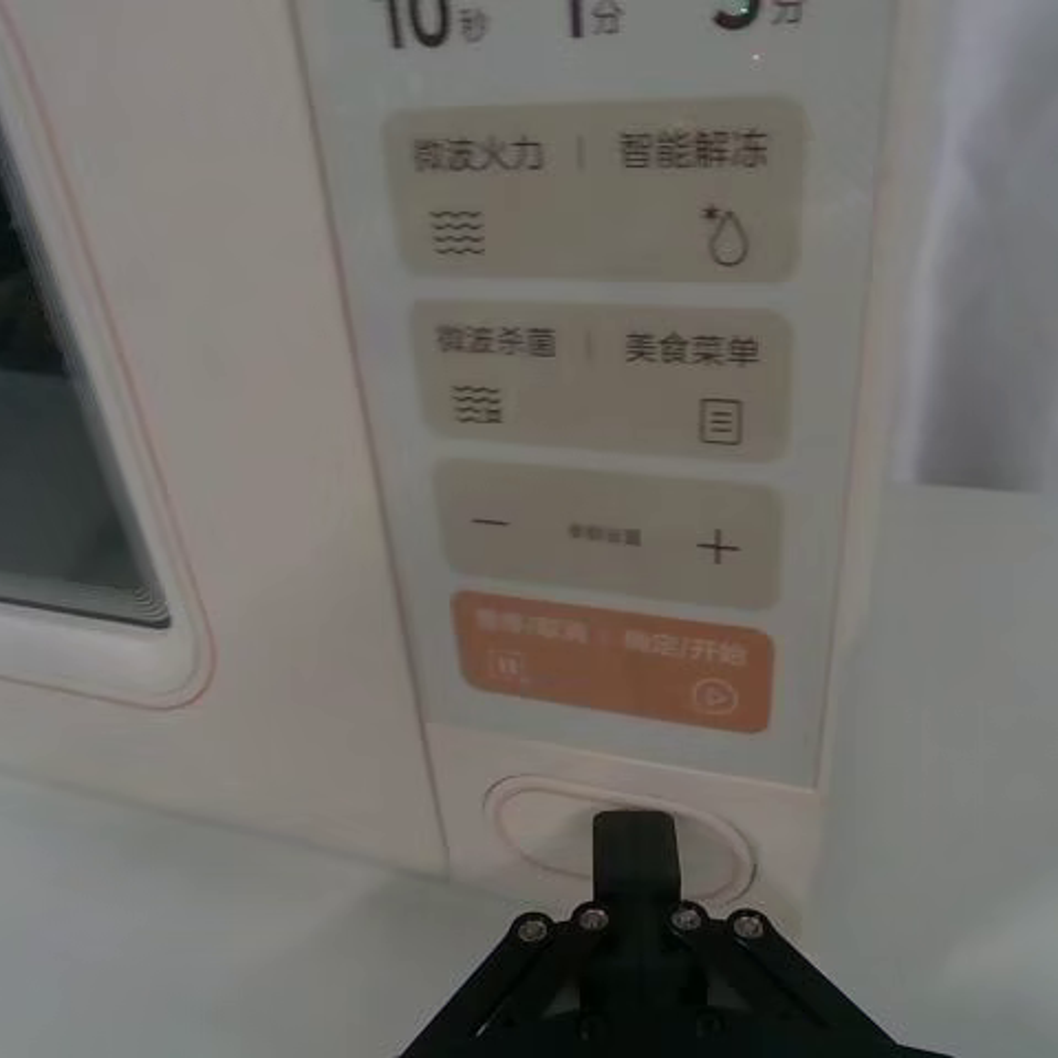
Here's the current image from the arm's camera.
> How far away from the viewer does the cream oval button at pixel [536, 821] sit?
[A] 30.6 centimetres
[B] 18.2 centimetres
[B] 18.2 centimetres
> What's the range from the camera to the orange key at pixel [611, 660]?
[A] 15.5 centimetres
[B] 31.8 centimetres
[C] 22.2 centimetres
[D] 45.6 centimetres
[A] 15.5 centimetres
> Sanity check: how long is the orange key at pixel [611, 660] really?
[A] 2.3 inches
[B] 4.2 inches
[A] 2.3 inches
